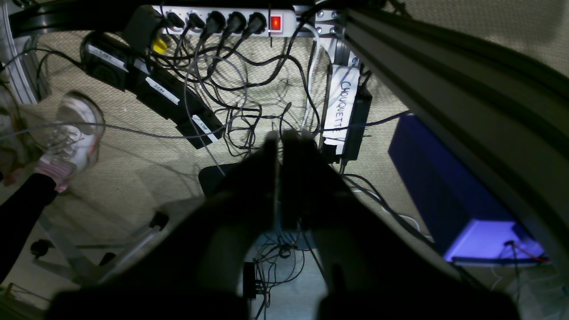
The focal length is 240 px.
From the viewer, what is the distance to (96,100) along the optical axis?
694mm

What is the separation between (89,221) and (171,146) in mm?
585

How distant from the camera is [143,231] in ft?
3.459

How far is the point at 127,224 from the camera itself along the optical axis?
1.025m

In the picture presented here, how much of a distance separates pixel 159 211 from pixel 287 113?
2.244 ft

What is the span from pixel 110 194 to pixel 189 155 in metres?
0.396

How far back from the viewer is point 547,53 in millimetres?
647

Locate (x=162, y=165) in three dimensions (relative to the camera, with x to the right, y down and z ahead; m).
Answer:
(-0.447, 0.011, 0.846)

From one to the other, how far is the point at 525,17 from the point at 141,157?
1179mm

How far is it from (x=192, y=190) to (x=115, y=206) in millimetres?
339

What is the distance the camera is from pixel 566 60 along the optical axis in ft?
2.154

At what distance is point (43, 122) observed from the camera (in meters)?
0.728

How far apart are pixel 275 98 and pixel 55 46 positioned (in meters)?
0.569

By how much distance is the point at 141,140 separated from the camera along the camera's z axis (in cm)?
78.1

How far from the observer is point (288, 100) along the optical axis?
68.6 centimetres

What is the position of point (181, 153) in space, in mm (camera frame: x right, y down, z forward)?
(-365, -30, 815)

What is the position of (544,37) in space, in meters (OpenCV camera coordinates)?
(0.676, -0.332, 0.622)

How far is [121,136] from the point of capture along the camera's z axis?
0.769 metres
